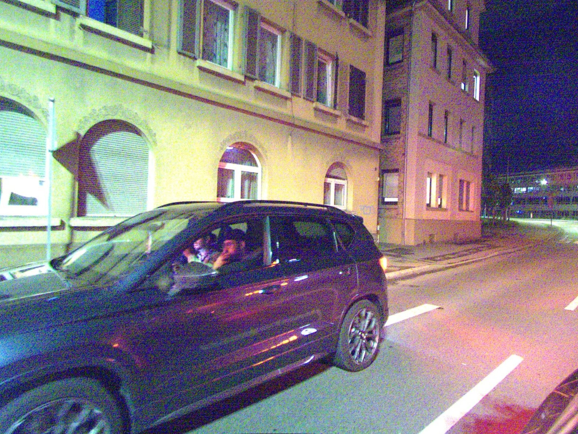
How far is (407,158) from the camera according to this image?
15905mm

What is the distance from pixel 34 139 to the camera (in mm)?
5884

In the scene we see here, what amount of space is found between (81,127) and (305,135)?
602cm

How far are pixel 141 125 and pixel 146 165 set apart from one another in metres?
0.78

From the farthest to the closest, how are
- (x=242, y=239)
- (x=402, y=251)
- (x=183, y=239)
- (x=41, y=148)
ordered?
1. (x=402, y=251)
2. (x=41, y=148)
3. (x=242, y=239)
4. (x=183, y=239)

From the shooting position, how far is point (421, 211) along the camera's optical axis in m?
16.1

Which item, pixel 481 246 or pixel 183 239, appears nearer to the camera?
pixel 183 239

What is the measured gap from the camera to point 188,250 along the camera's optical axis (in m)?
3.47

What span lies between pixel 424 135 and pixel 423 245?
15.3 feet

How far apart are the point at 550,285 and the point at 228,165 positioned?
7.71 m

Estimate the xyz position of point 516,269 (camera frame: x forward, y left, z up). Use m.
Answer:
(10.22, -6.30, -1.40)

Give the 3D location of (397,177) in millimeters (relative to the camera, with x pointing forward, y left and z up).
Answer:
(16505, -4939, 1756)

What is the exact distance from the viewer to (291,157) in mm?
10142

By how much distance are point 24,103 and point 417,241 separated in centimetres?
1433

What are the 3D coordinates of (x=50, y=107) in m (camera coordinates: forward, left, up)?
(5.49, 3.76, 1.66)

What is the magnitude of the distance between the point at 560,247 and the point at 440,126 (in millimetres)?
7829

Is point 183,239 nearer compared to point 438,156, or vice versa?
point 183,239

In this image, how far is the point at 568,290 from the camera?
753 centimetres

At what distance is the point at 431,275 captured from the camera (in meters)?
9.10

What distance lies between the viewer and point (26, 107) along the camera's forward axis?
5.70 metres

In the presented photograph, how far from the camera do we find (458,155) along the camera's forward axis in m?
19.1

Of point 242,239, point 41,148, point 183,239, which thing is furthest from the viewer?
point 41,148

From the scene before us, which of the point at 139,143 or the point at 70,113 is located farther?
the point at 139,143
